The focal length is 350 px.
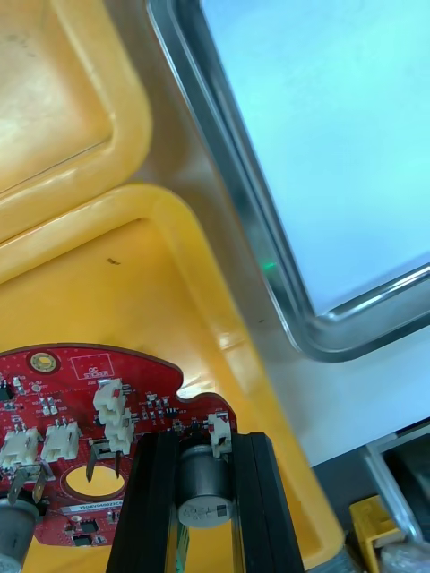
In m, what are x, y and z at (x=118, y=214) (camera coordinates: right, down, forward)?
(-0.036, -0.026, 0.145)

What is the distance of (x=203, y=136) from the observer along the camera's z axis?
0.561ft

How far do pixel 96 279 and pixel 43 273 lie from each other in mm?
32

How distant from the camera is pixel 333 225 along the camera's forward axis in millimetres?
229

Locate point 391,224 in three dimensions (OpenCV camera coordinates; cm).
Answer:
(12.4, -3.6, 23.4)

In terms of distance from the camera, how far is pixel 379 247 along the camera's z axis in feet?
0.787

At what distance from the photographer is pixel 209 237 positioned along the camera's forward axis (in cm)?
22.5

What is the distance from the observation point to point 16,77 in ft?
0.585

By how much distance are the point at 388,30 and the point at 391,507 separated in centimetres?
63.8

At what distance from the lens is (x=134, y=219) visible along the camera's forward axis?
14.7cm

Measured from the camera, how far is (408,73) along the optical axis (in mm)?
199

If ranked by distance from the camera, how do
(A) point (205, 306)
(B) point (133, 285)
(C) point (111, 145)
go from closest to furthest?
(C) point (111, 145)
(A) point (205, 306)
(B) point (133, 285)

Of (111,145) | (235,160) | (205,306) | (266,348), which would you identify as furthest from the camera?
(266,348)

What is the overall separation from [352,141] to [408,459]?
553 mm

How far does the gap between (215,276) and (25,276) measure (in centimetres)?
13.0

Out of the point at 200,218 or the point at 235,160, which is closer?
the point at 235,160

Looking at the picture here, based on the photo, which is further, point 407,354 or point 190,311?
point 407,354

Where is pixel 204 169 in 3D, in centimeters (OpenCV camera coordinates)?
(-0.1, -6.4, 20.8)

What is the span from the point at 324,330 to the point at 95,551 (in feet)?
0.939

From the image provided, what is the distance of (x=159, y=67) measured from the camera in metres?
0.185

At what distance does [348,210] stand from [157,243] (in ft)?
0.409

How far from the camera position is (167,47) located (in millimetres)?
156

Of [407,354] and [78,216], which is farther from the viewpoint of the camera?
[407,354]
